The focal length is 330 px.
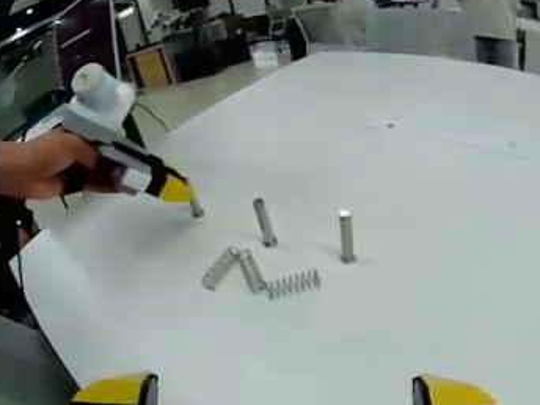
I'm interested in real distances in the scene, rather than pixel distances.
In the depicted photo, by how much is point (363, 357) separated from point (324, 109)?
1.780 ft

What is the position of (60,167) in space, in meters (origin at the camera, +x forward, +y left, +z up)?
(0.296, 0.218, 0.042)

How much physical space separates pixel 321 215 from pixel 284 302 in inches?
5.07

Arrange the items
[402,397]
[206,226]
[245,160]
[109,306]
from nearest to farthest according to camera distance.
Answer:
[402,397] → [109,306] → [206,226] → [245,160]

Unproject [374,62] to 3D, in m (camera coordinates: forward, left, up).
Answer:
(0.946, -0.322, 0.449)

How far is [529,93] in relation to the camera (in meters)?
0.609

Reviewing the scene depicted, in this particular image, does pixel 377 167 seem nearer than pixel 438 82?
Yes

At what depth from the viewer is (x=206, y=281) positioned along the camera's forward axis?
0.339 metres

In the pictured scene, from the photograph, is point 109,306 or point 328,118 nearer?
point 109,306

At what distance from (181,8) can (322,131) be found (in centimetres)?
548.1

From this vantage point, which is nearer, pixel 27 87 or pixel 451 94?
pixel 451 94

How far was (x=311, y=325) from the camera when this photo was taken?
0.271 m

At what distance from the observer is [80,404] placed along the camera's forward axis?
7.2 cm

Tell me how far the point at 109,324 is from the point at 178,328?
92 mm

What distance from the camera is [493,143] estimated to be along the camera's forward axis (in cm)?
44.7

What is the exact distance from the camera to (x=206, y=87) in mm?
4233

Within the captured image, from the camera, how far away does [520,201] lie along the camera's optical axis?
1.081 ft

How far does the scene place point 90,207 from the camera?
0.555 m

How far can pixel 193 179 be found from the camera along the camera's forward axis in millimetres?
534

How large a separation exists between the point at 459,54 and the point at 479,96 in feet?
2.125

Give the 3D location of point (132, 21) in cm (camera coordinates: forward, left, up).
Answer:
(501.6, 247.5, 334.4)

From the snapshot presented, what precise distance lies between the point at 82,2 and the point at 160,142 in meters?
0.386

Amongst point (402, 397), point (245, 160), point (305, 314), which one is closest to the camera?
point (402, 397)
